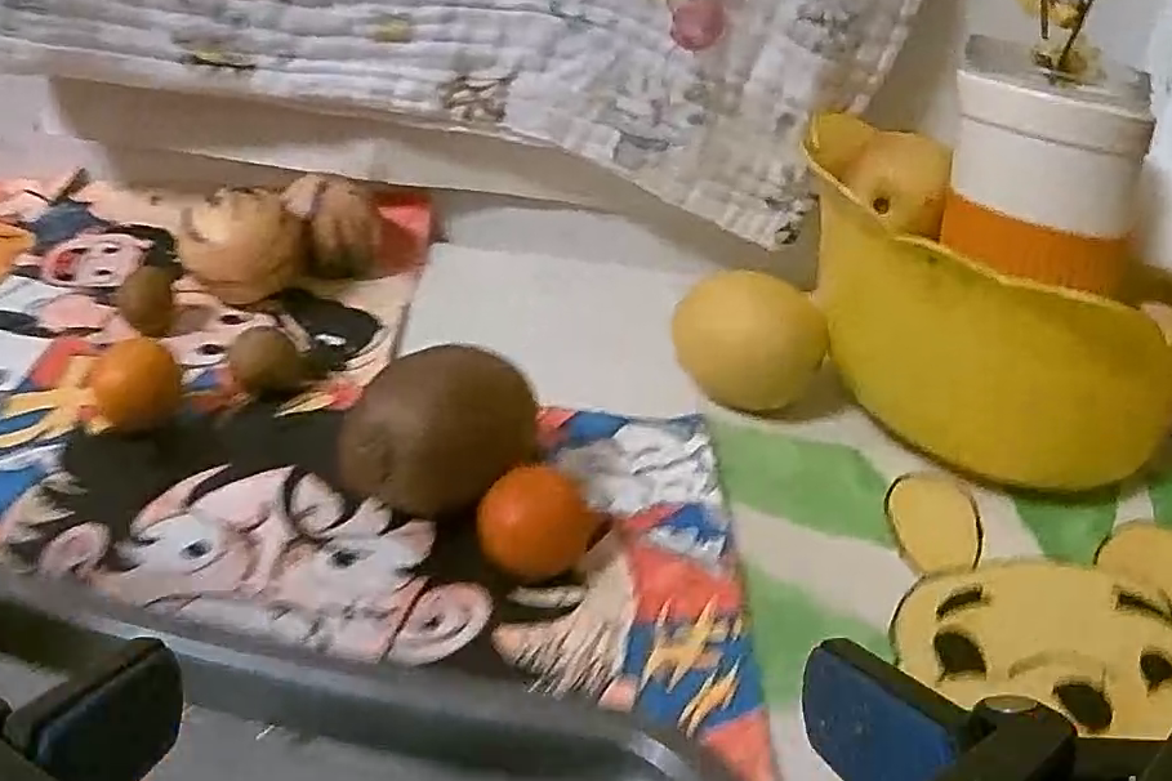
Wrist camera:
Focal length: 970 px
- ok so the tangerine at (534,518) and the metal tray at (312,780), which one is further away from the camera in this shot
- Probably the tangerine.
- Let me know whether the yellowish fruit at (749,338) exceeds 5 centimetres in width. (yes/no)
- Yes
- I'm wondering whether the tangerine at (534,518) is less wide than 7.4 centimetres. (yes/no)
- Yes
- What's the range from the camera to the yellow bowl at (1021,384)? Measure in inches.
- Its depth is about 12 inches.
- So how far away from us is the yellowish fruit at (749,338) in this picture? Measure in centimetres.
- 36 centimetres.
